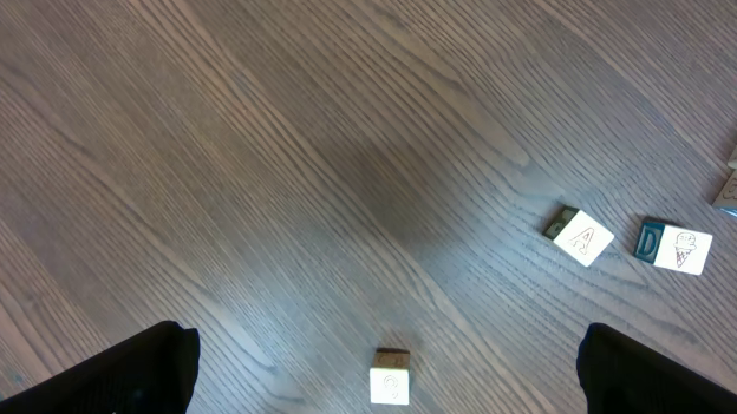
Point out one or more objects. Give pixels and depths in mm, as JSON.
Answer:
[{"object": "stray cube", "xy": [390, 376], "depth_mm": 300}]

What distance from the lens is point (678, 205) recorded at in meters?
0.281

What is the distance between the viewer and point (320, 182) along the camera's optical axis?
325 millimetres

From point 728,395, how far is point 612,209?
26.3 centimetres

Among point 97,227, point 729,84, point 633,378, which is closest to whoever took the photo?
point 633,378

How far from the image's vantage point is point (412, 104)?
0.307 metres

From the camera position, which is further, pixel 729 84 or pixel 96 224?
pixel 96 224

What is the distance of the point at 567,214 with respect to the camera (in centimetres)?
27.9

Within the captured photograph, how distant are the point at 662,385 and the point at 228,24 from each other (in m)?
0.364

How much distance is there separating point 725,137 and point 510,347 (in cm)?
22.2

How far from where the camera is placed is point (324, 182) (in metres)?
0.325

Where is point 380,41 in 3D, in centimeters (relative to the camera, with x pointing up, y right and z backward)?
(13.3, 1.0, -30.7)

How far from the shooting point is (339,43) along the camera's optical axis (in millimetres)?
313

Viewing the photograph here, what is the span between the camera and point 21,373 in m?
0.395

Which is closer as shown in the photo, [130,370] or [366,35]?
[130,370]

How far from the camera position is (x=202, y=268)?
1.151 ft

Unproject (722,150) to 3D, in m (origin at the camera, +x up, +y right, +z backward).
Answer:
(0.041, 0.258, -0.273)

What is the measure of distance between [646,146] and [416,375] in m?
0.256
